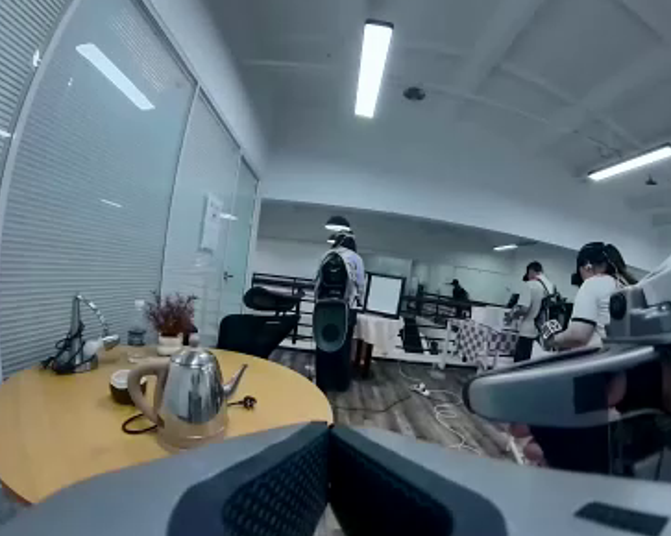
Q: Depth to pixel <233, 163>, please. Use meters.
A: 2.703 meters.
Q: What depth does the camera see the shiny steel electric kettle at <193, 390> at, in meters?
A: 0.485 meters.
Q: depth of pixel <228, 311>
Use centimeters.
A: 301.2 centimeters.
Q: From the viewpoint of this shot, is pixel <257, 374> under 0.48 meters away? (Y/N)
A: N.
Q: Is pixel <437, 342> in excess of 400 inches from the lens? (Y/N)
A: N.
